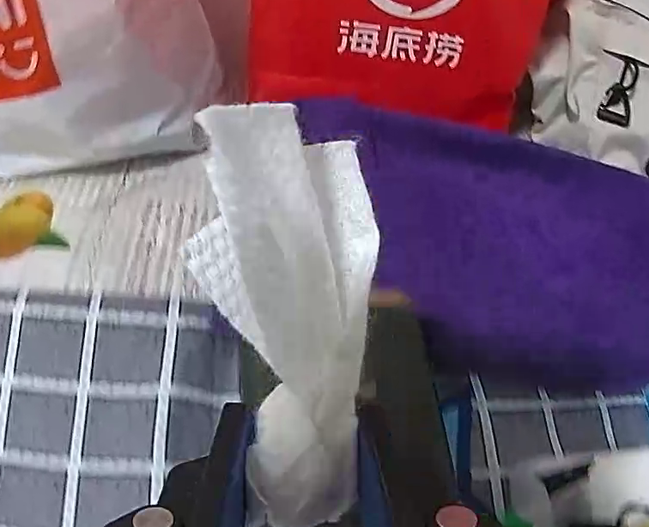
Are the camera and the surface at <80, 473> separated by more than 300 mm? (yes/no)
no
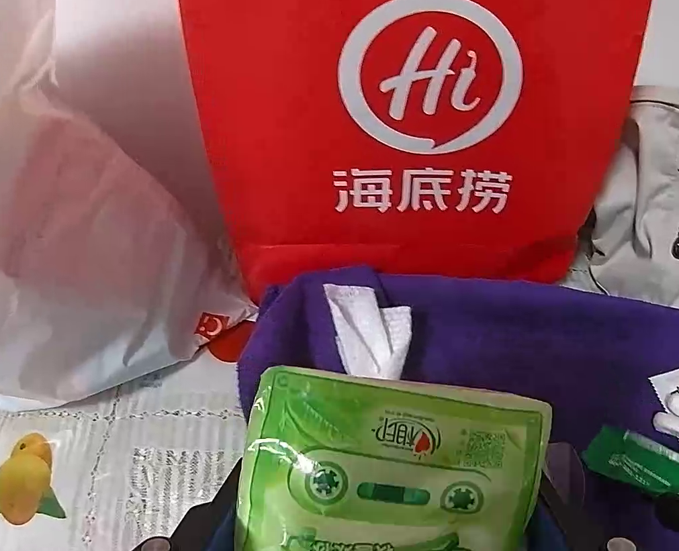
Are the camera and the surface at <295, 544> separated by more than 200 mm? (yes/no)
no
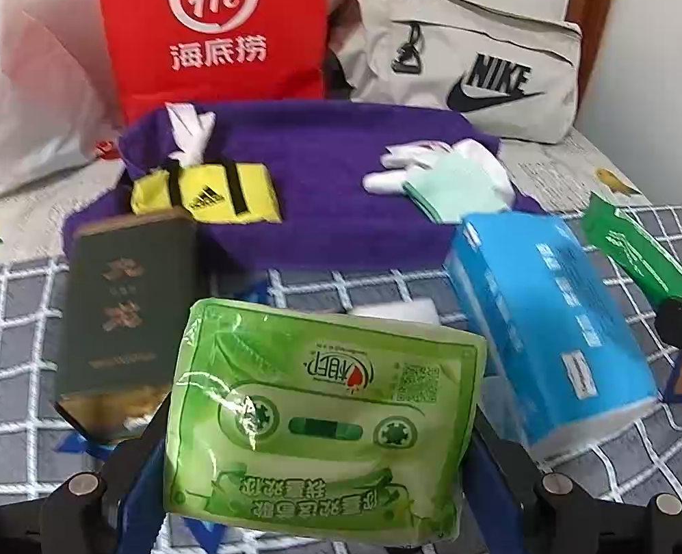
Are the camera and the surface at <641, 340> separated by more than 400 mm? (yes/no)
no
